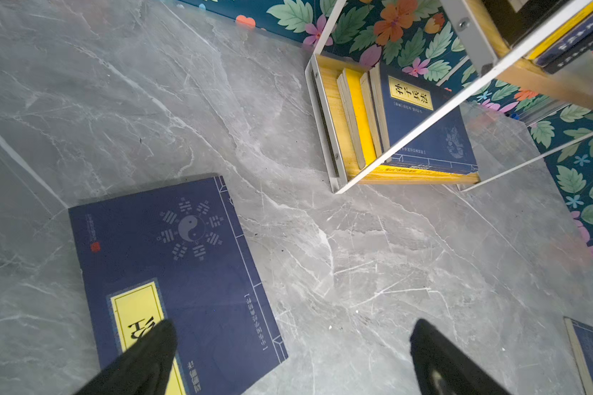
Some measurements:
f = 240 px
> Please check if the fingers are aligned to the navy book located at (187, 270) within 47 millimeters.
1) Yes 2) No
2
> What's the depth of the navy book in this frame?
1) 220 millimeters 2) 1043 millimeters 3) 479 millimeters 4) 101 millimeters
1
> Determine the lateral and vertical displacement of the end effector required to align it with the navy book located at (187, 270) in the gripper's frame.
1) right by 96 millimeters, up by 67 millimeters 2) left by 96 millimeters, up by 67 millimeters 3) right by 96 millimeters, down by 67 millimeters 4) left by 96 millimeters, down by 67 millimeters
4
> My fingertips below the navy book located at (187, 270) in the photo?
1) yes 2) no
1
